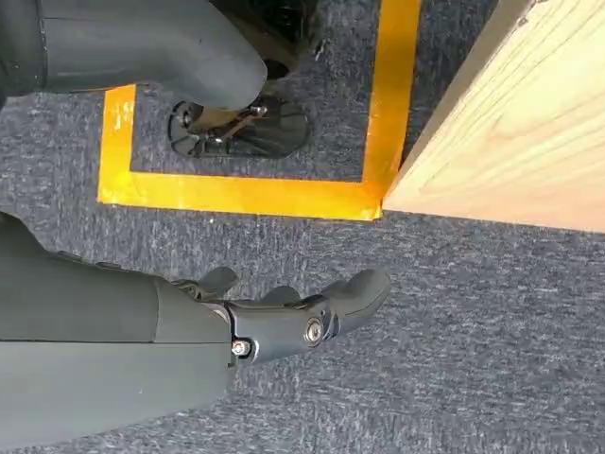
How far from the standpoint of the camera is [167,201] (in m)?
0.63

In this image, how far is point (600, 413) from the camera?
0.58 m

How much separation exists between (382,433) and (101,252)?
20.07 inches

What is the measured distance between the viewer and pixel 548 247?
58.8 centimetres

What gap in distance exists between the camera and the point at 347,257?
0.61 meters

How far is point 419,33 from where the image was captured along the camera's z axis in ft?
1.95

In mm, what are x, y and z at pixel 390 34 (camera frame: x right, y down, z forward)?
(127, -279, 600)

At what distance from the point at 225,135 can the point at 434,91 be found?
0.995ft

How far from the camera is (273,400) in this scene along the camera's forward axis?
61.2 cm

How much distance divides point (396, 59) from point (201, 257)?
1.347 ft

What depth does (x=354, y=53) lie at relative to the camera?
60.2 cm

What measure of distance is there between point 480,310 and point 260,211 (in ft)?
1.14

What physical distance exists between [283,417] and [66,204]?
0.48 metres

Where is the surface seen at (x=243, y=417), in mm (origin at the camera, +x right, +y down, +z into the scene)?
(-90, 290, 613)

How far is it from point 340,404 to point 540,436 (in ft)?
0.91

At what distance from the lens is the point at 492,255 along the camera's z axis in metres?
0.59

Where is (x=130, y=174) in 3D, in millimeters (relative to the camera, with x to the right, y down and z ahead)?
(-272, -83, 630)

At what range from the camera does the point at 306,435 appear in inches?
23.91
